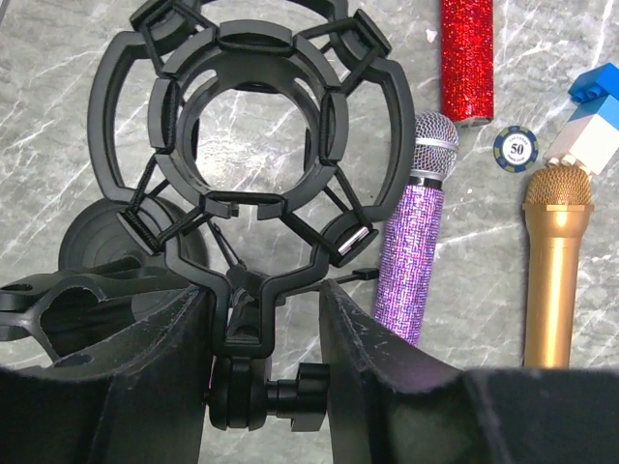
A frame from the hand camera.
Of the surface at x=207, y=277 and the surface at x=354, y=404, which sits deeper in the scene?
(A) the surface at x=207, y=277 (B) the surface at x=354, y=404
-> A
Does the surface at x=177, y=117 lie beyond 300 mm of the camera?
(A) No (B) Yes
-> A
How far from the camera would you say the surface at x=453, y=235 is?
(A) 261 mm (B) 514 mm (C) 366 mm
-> C
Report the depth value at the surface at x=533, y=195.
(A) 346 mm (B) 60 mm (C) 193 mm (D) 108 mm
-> A
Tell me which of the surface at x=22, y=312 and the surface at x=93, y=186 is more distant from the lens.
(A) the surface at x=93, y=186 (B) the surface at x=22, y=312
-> A
